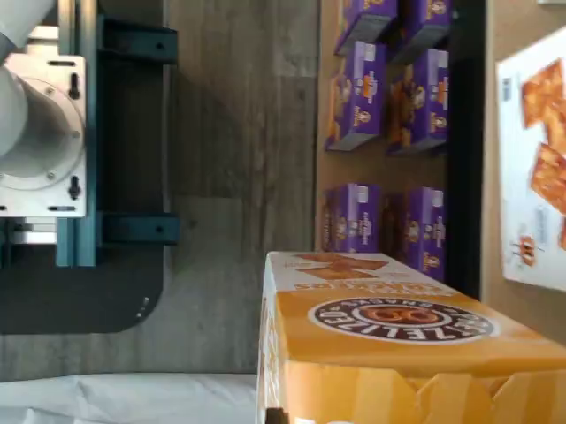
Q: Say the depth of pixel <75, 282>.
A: 699 mm
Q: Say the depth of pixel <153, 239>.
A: 686 mm
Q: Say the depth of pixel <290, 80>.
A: 1081 mm
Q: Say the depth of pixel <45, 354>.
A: 1012 mm
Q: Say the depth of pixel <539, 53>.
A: 309 mm
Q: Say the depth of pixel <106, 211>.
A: 696 mm
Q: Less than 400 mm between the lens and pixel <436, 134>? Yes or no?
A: no
